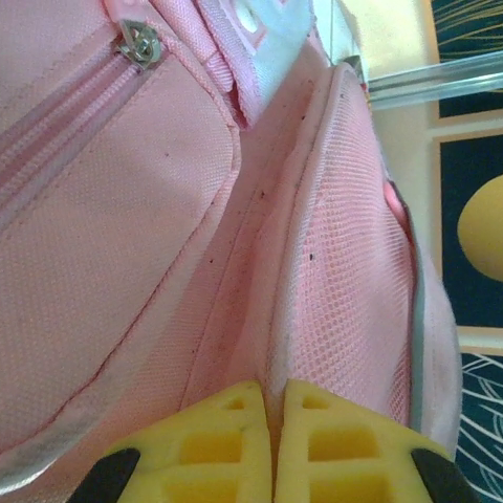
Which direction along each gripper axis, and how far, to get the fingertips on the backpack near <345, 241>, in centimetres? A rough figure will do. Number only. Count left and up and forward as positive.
-3, +2, +5
